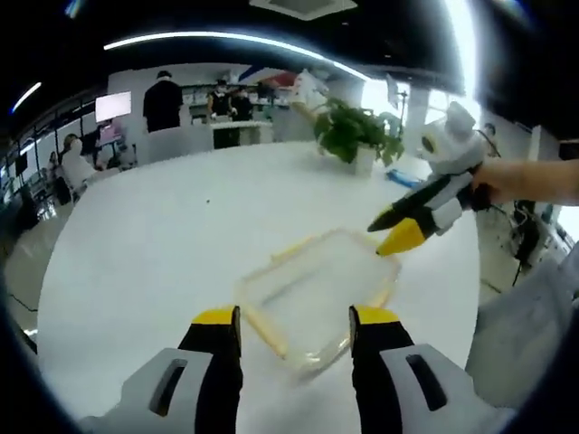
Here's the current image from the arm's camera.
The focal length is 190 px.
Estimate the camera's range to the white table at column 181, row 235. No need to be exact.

33 centimetres

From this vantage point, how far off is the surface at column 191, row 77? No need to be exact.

307 centimetres

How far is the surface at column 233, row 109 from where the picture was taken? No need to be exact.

336 centimetres

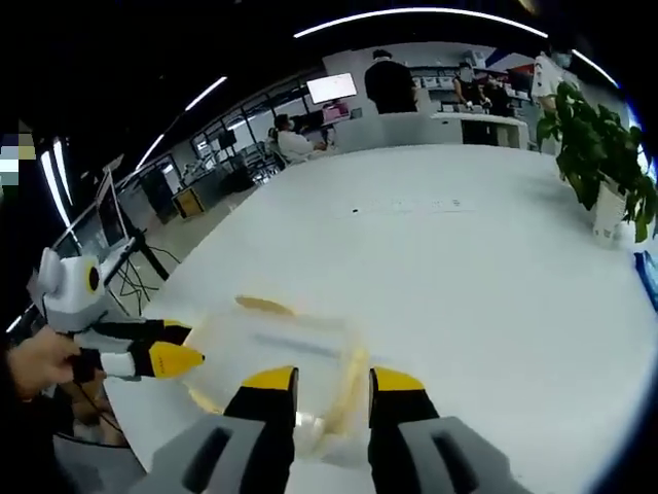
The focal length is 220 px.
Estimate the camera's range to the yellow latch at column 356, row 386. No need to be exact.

18 centimetres

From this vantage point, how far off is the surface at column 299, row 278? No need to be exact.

33 centimetres

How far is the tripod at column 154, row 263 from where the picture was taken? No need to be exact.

64 centimetres

